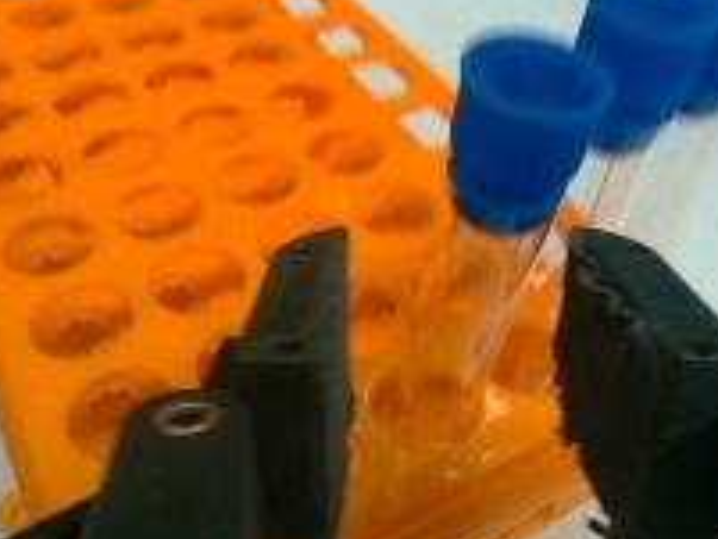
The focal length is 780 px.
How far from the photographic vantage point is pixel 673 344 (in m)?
0.07

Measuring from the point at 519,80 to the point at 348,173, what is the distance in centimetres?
9.9

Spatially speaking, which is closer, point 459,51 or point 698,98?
point 698,98

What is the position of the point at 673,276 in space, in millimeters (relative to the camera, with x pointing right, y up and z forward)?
(36, -1, 87)

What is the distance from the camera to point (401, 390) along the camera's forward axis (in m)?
0.13

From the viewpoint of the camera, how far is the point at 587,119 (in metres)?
0.08

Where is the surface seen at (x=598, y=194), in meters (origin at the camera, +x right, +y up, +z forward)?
(0.030, 0.009, 0.095)

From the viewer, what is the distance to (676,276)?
8.7cm

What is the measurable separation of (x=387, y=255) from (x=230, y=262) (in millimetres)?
32

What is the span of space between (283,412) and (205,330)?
70mm

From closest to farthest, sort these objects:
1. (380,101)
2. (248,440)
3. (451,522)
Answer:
(248,440) → (451,522) → (380,101)

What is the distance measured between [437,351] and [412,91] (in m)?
0.10

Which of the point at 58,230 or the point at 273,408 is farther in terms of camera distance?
the point at 58,230

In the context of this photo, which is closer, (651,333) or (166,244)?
(651,333)

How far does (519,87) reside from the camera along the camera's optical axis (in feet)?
0.27

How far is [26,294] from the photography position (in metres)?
0.15

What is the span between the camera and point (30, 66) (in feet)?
0.65

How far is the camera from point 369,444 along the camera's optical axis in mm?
127

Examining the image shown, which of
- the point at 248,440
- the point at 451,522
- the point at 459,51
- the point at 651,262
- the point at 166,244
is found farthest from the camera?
the point at 459,51

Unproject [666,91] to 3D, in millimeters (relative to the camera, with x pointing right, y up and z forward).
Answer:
(37, 22, 92)

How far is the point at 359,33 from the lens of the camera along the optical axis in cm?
21.9

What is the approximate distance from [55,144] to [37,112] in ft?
0.05

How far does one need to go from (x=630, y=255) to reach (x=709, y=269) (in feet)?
0.51
